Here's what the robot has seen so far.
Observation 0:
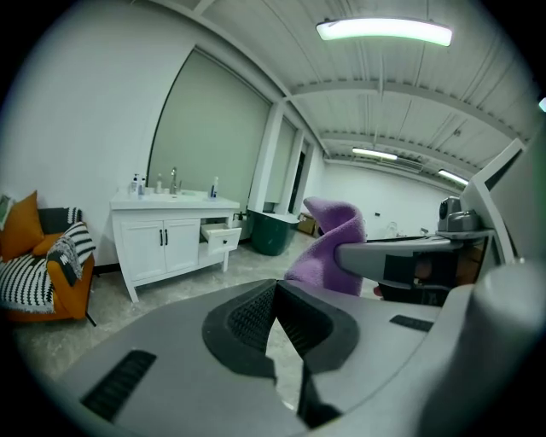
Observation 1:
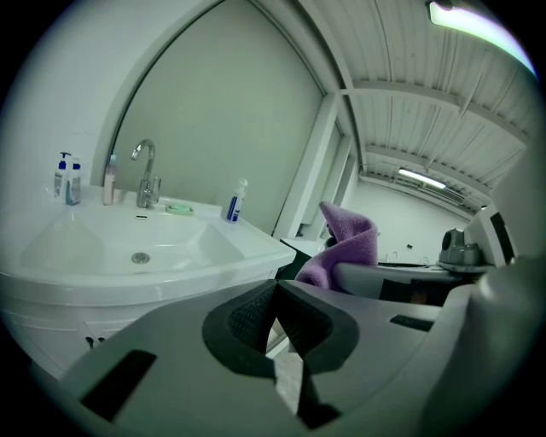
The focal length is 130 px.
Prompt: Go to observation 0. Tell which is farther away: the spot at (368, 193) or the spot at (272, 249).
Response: spot at (368, 193)

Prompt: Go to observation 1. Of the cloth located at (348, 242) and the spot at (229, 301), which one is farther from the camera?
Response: cloth located at (348, 242)

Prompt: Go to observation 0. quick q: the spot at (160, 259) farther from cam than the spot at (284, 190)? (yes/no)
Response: no

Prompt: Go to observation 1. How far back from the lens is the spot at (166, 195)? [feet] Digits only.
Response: 2.1

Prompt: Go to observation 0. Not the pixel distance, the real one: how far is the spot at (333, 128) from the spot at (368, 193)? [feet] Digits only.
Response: 8.2

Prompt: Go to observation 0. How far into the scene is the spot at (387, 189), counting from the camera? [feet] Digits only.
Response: 11.4

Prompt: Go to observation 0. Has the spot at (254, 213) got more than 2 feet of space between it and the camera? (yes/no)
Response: yes

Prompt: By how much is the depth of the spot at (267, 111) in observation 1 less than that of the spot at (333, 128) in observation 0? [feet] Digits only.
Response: 6.2

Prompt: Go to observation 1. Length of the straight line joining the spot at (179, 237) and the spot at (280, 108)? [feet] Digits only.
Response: 4.1

